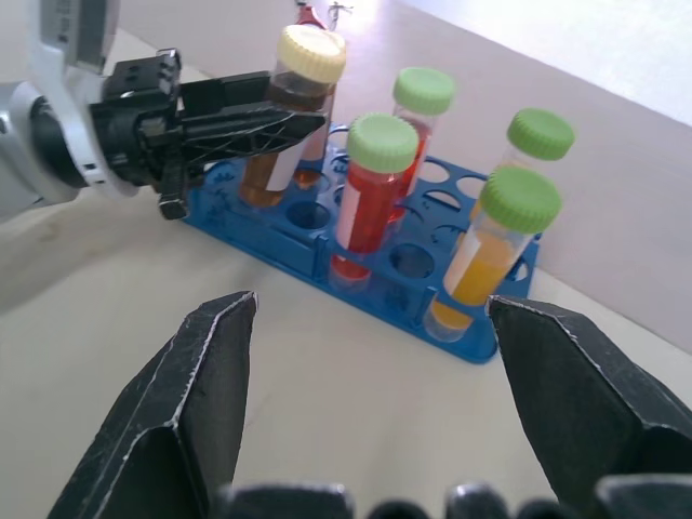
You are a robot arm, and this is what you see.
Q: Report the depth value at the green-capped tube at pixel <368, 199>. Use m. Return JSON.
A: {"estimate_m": 0.217}
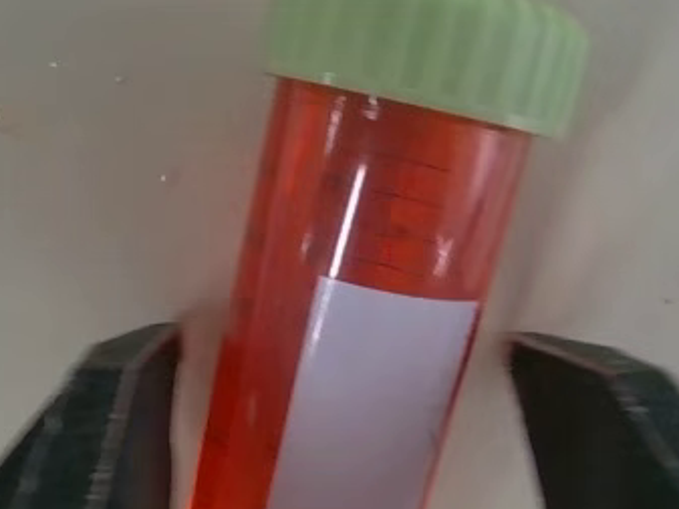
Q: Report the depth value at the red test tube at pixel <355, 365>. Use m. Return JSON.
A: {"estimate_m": 0.084}
